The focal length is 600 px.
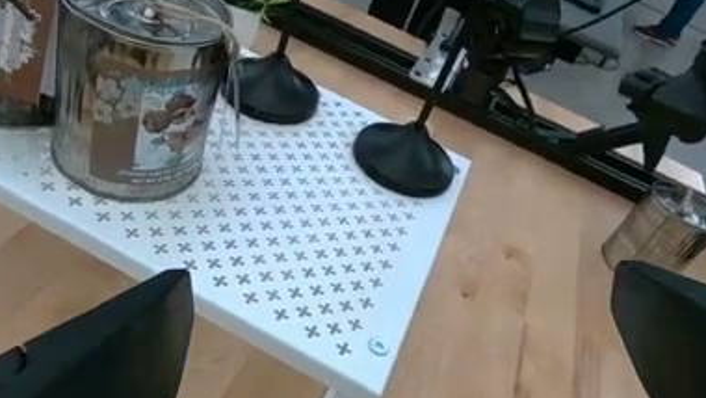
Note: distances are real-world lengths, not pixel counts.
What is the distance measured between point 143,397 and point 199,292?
186 millimetres

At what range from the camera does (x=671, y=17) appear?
3750 mm

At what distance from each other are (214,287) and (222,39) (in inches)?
4.39

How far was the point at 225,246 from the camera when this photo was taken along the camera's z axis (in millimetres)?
295

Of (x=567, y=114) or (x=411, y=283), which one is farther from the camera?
(x=567, y=114)

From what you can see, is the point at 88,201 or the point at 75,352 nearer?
the point at 75,352

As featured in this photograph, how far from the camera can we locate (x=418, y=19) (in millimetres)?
1095

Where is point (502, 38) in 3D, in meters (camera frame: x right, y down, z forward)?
(0.175, -0.189, 0.703)

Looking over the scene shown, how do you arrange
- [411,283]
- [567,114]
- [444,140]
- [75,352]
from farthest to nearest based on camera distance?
[567,114] → [444,140] → [411,283] → [75,352]

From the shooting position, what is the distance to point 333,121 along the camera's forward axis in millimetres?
413

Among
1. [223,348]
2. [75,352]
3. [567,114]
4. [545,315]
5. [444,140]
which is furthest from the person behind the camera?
[567,114]

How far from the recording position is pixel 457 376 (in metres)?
0.462

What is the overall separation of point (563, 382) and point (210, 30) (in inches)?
15.53

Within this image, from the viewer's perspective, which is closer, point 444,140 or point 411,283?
point 411,283

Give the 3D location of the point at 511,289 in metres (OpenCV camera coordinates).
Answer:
(0.146, 0.082, 0.558)

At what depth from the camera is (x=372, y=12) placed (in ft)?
3.667

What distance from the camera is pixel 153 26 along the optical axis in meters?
0.260

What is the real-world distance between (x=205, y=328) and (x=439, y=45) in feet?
1.962

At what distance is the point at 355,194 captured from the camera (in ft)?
1.182

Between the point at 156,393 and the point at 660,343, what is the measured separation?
0.254 feet

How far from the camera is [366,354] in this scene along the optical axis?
0.898 feet

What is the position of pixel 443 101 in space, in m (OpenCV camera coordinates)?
(0.116, -0.127, 0.777)

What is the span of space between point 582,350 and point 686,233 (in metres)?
0.161
